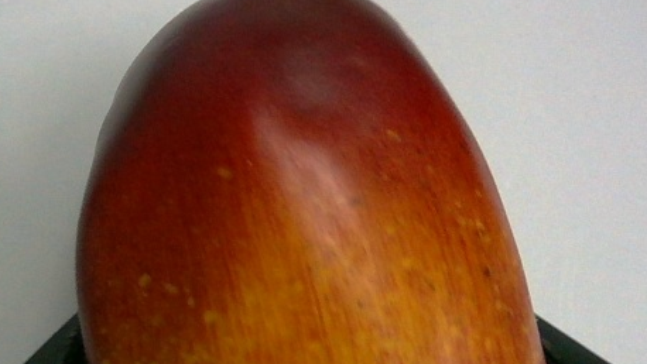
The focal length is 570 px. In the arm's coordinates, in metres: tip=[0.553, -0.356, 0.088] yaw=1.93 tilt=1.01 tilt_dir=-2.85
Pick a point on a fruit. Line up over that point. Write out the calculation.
Fruit: at (314, 264)
Spot straight below the gripper: (293, 321)
Gap right in the picture ~ -0.004 m
Gap up in the picture ~ -0.004 m
Picture right, in the arm's axes = (cos(yaw), sin(yaw)) = (cos(1.93), sin(1.93)) = (-0.352, 0.936)
Picture up, in the arm's axes = (-sin(yaw), cos(yaw)) = (-0.936, -0.352)
Move = gap right * picture right + gap up * picture up = -0.004 * (-0.352, 0.936) + (-0.004) * (-0.936, -0.352) = (0.005, -0.002) m
Goal = tip + move = (0.553, -0.356) + (0.005, -0.002) = (0.558, -0.358) m
Length of the move = sqrt(0.005**2 + (-0.002)**2) = 0.005 m
Lined up to begin with (within 0.02 m)? 0.005 < 0.02, so yes
